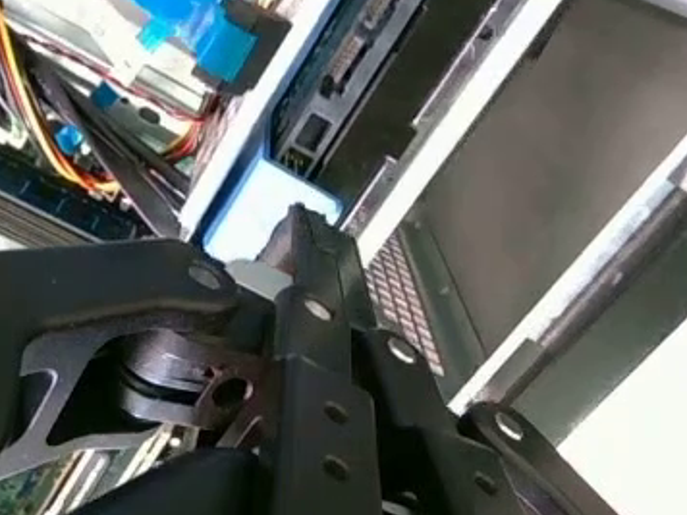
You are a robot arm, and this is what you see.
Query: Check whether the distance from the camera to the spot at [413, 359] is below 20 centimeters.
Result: yes
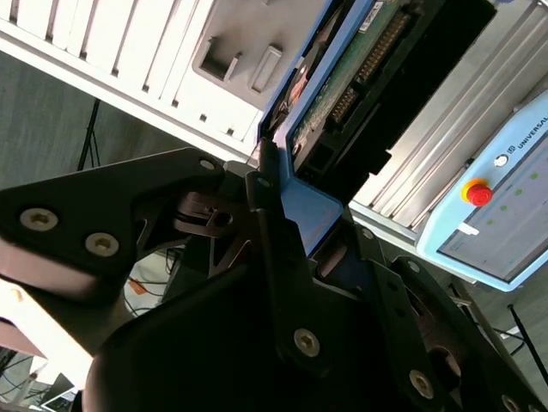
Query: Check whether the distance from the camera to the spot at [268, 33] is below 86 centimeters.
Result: yes
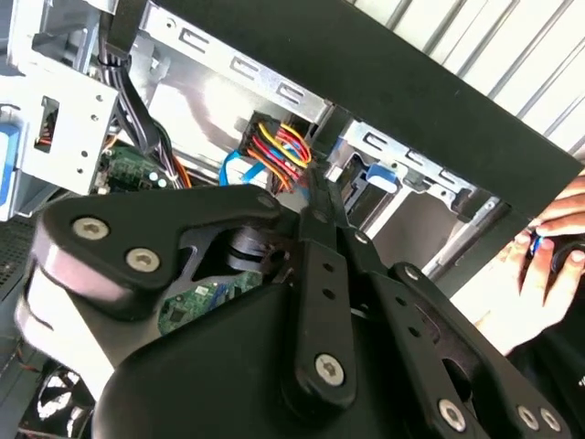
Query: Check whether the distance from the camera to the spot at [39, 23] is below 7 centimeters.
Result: no
